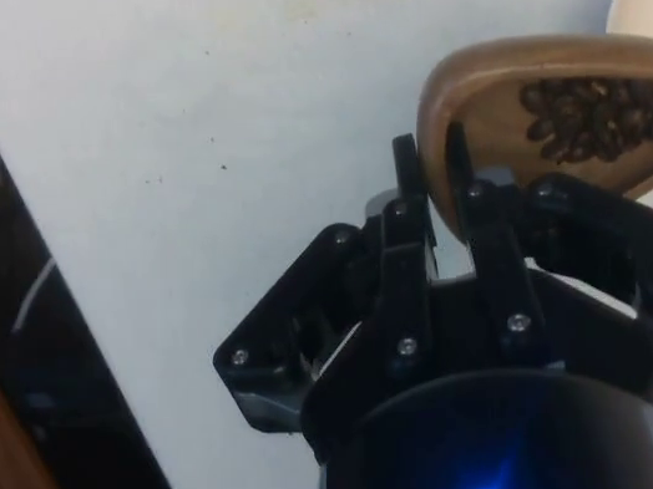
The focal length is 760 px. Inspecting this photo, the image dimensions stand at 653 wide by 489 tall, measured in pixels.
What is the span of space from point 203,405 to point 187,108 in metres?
0.26

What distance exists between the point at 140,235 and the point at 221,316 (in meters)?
0.08

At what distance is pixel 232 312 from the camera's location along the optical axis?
1.841 feet

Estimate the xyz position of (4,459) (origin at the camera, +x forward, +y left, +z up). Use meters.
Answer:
(0.822, 0.347, -0.233)

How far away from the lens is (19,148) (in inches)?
21.52

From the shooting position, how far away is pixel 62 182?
0.55 metres

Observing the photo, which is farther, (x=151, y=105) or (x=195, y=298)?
(x=195, y=298)

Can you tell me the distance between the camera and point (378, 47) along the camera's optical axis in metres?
0.42

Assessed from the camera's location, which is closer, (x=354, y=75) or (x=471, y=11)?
(x=471, y=11)

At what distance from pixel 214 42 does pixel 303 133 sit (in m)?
0.07

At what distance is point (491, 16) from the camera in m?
0.40

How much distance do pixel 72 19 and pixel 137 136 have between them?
0.261 ft

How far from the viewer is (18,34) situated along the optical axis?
0.50 meters

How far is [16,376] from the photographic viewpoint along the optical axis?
0.75m

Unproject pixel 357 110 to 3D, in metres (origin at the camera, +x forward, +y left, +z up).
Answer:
(0.447, -0.018, 0.079)

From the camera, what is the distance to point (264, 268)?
52.9cm

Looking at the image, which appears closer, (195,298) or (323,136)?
(323,136)
